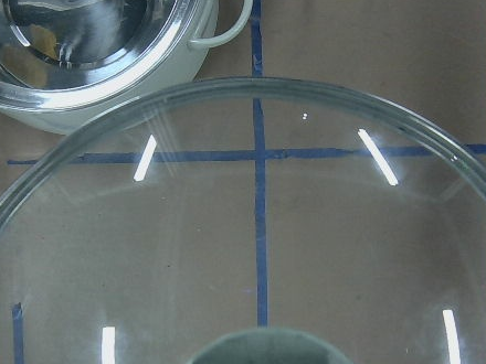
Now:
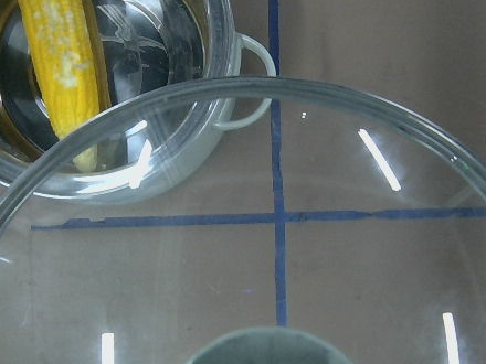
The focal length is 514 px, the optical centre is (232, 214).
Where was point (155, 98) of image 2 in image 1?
moved
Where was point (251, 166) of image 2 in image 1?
[231, 101]
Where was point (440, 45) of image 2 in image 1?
out of view
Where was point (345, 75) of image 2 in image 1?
[327, 11]
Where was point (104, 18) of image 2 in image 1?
out of view
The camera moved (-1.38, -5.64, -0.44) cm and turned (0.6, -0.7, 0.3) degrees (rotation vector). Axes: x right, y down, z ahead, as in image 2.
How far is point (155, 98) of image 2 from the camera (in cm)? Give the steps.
Same point in image 1: it moved, so can't triangulate
Estimated depth: about 19.7 cm
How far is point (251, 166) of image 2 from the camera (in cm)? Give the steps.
Same point in image 1: (231, 101)
Lens distortion: small
With the camera's turn undone = (231, 101) rotated by (-0.6, 0.7, -0.3) degrees = (237, 107)
Shift in y = 107 - 166 = -59 px
Pixels from centre = 107 - 214 = -107 px
Depth = (focal length * move down - pixels from centre * move ahead) / shift = (514 * (-5.64) - (-107) * (-0.44)) / (-59) = (-2898.96 - 47.08) / (-59) = -2946.04 / (-59) = 49.9 cm
